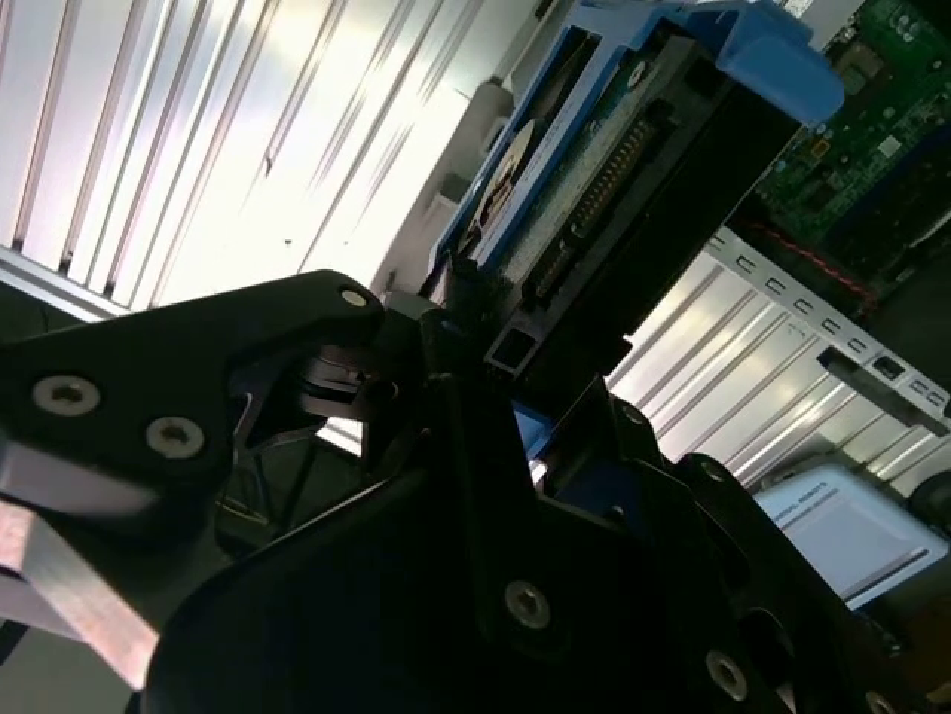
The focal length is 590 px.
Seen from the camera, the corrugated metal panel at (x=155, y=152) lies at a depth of 47 centimetres.
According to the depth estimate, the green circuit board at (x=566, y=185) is 12 centimetres from the camera.
